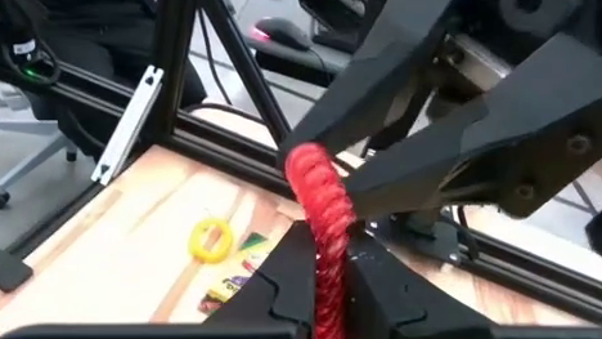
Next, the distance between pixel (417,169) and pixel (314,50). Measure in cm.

Roughly 79.1 cm.

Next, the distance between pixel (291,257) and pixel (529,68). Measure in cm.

Roughly 8.3 cm.

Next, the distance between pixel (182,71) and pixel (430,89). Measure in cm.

Roughly 40.5 cm.

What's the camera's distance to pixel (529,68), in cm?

It's 11.4 cm away.

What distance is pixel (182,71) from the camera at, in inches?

Depth: 19.8 in.

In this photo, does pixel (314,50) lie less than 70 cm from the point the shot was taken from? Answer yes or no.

No

